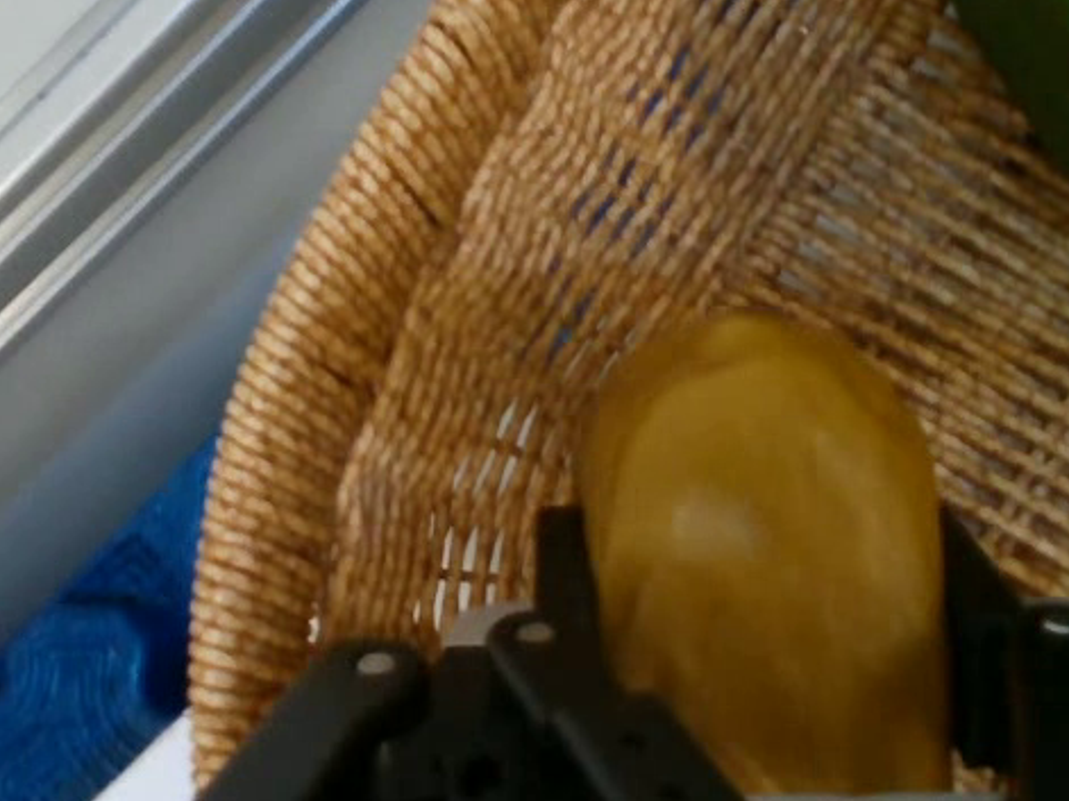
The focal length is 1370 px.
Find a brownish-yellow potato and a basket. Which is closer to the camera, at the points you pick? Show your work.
Brownish-yellow potato: at (754, 473), depth ≈ 15.1 cm
Basket: at (688, 91), depth ≈ 23.4 cm
Compare the depths: 15.1 < 23.4
Closer to the camera: brownish-yellow potato
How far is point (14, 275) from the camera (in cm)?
33.3
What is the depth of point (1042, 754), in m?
0.108
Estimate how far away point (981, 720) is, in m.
0.146
